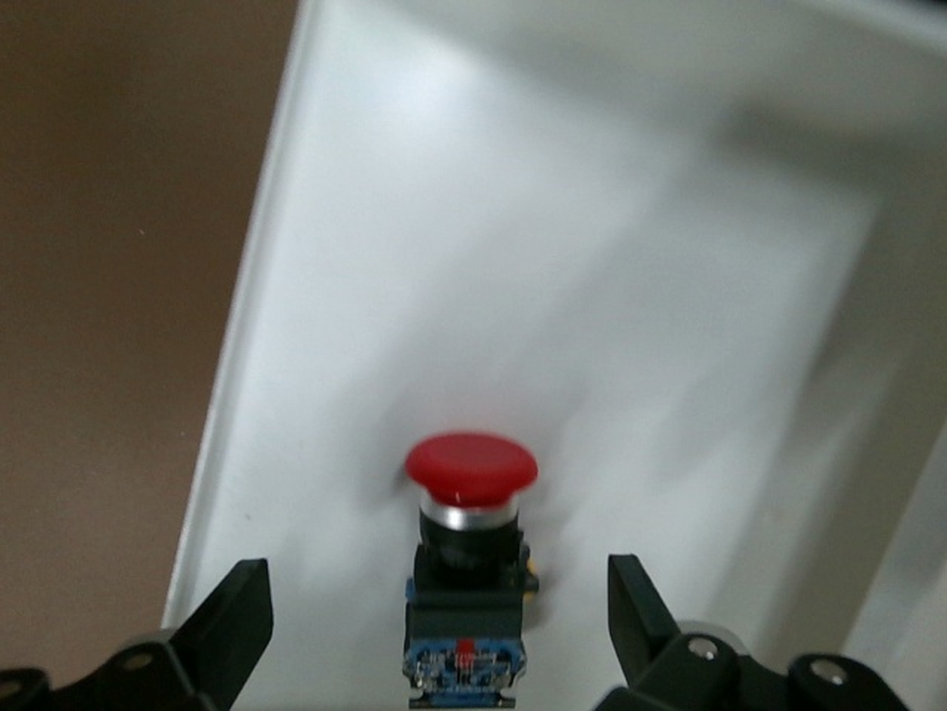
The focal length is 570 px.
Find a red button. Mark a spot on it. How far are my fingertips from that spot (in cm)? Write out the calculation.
Where the fingertips would meet: pixel (439, 566), depth ≈ 16.4 cm
Red button: pixel (468, 470), depth ≈ 22.2 cm
Ahead = object depth − fingertip depth = 22.2 − 16.4 = 5.8 cm
Right of the fingertips ≈ 0.7 cm
Down from the fingertips ≈ -1.6 cm
Distance = √(ahead² + right² + down²) = √(5.8² + 0.7² + (-1.6)²) = 6.1 cm
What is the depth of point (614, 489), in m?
0.254
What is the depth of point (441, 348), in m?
0.241
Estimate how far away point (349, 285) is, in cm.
23.4
